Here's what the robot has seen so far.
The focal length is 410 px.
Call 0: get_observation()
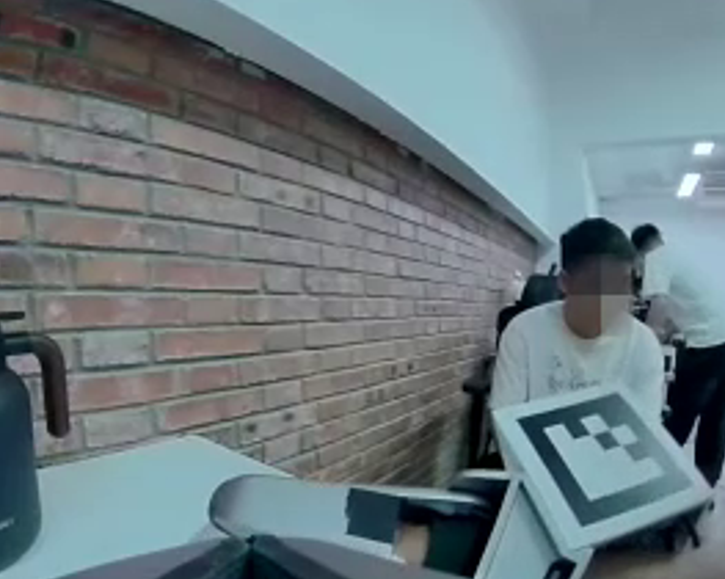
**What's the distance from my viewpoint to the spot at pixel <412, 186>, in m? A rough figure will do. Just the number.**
1.31

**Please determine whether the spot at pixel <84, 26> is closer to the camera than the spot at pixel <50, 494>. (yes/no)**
no

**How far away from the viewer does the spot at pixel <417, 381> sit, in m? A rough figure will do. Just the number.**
1.33

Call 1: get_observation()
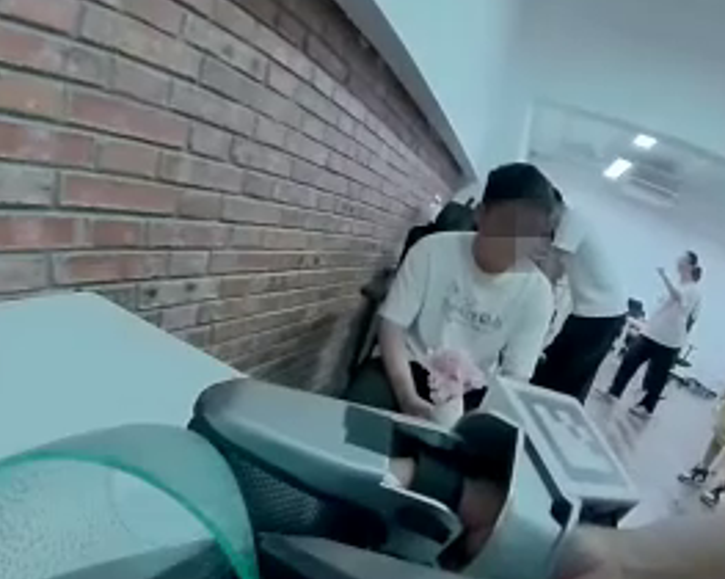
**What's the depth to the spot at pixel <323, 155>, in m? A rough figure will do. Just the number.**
1.12

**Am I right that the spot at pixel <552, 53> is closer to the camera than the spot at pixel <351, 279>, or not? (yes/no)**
no

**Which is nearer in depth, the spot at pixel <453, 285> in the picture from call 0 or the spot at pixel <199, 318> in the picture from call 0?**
spot at pixel <199, 318> in the picture from call 0

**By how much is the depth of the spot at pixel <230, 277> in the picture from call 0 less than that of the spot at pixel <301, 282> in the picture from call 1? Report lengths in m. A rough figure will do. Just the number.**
0.53

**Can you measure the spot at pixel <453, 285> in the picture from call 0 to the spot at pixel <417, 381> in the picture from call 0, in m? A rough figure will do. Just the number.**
0.43

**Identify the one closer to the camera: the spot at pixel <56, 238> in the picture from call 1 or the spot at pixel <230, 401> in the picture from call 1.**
spot at pixel <230, 401> in the picture from call 1

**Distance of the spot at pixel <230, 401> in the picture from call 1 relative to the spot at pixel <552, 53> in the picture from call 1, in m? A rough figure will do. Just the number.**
3.48

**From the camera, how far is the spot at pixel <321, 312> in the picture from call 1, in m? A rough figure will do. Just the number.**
1.45

